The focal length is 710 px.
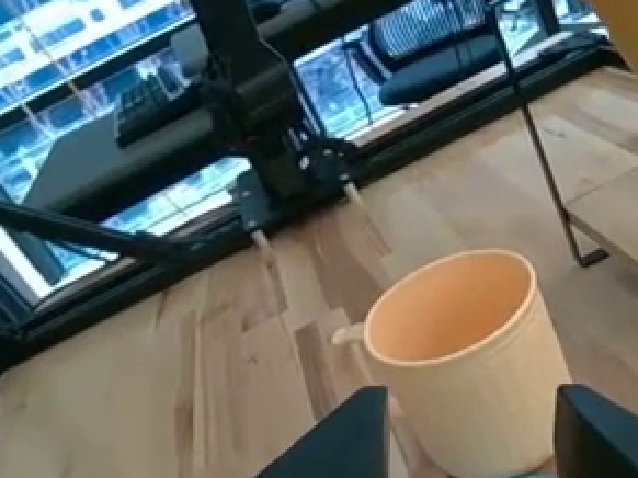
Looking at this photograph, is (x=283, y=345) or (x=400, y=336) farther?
(x=283, y=345)

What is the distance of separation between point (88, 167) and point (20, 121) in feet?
8.923

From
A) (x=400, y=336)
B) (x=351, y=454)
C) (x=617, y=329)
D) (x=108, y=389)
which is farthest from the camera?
(x=108, y=389)

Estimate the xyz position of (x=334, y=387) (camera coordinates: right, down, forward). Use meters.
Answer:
(0.012, 0.101, 0.484)

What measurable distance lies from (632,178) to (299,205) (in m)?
0.393

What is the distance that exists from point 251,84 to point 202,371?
0.927 ft

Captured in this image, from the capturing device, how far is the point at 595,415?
0.087 meters

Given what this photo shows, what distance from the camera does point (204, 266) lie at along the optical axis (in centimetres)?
78.7

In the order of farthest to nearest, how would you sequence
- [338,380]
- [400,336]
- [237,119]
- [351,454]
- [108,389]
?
[237,119] > [108,389] > [338,380] > [400,336] > [351,454]

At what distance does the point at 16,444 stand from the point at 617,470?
649 mm

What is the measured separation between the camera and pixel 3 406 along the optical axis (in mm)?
720

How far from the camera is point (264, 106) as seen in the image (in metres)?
0.722

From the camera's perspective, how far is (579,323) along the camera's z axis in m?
0.419

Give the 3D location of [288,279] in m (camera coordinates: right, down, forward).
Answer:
(-0.026, 0.038, 0.664)

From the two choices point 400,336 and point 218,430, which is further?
point 218,430

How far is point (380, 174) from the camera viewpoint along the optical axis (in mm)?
782

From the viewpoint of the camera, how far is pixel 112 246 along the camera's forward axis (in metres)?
0.784

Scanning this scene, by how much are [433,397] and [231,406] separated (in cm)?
24.9

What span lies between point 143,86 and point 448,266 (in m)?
1.168

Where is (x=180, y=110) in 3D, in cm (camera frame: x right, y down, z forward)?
(-21.5, -20.3, 120.1)

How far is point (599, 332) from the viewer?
1.320ft

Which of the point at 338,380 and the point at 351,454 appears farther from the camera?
the point at 338,380

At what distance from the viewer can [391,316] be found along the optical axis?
1.165 ft
